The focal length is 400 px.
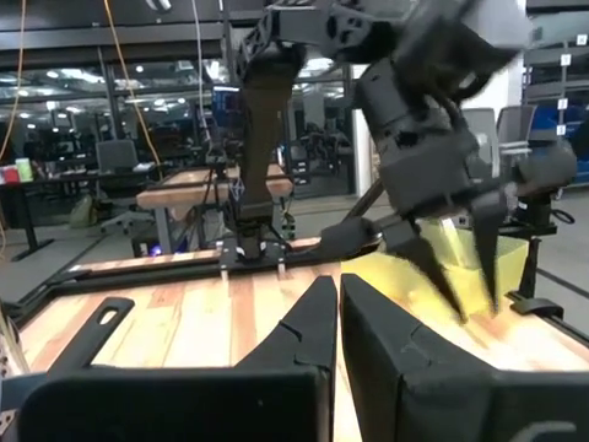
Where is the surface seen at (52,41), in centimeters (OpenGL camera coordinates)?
(-270.3, 200.8, -448.3)

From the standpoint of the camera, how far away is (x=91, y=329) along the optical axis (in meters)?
0.285

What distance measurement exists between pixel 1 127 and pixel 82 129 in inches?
34.12

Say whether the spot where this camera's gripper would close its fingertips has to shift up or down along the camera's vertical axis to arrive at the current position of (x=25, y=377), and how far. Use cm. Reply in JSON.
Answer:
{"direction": "down", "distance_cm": 8.2}

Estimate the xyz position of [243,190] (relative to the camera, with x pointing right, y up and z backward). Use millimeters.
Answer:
(-91, 54, -718)

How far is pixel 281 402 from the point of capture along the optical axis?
0.115 feet

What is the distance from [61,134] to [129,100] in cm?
85.8

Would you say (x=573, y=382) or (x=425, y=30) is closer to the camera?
(x=573, y=382)

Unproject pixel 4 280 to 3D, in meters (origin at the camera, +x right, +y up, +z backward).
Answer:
(-2.560, -0.526, -3.535)

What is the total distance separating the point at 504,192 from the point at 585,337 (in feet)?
0.980

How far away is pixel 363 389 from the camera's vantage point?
0.260 ft

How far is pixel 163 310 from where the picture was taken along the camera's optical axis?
640 mm

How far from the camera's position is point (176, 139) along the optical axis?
4.693 m

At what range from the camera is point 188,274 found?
76.8 cm

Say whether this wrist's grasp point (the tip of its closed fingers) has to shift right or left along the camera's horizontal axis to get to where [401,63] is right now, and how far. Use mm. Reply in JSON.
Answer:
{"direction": "right", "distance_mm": 62}

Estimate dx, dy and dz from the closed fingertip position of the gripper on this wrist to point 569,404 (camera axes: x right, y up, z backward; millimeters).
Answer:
(12, 3, 74)

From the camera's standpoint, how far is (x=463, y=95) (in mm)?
273

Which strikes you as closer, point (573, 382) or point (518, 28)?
point (573, 382)

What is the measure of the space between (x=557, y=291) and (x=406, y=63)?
259.3cm

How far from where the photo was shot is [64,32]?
4.481m

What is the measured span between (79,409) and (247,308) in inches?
23.48

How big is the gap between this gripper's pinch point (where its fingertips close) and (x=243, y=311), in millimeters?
521

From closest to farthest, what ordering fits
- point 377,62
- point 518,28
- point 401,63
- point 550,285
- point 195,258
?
1. point 518,28
2. point 401,63
3. point 377,62
4. point 195,258
5. point 550,285

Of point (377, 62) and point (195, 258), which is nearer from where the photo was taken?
point (377, 62)

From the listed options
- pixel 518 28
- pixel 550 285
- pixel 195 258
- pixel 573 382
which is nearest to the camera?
pixel 573 382

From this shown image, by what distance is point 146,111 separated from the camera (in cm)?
467.3
